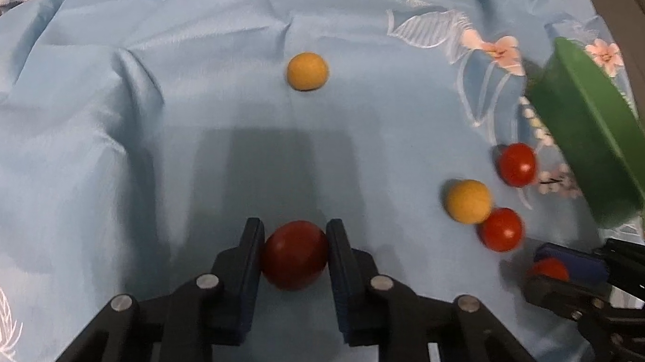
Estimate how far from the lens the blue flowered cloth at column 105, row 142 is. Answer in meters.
0.11 m.

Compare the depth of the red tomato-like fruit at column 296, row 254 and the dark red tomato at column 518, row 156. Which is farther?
The dark red tomato.

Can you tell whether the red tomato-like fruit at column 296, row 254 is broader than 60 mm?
No.

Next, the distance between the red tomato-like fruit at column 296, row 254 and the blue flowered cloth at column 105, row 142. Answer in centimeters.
10 cm.

